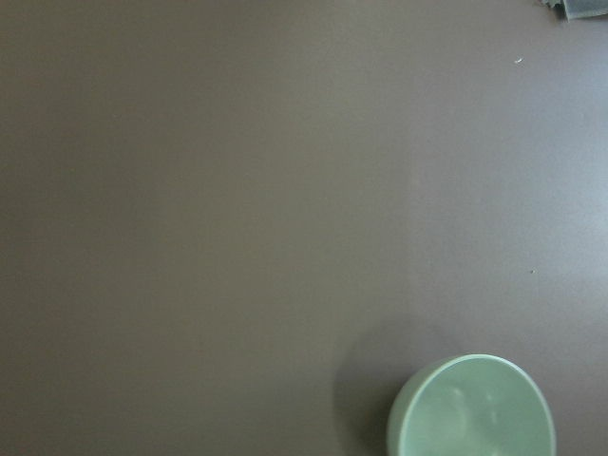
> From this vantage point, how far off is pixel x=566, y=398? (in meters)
I'd estimate 0.406 m.
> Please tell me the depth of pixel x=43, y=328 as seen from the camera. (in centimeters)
That's 29.1 cm.
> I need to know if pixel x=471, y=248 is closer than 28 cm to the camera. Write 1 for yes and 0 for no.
0
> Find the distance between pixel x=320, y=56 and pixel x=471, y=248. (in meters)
Roughly 0.213 m in a straight line.
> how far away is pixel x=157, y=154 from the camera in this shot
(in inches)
Maybe 12.8 in.
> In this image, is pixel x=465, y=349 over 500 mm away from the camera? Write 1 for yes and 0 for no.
0
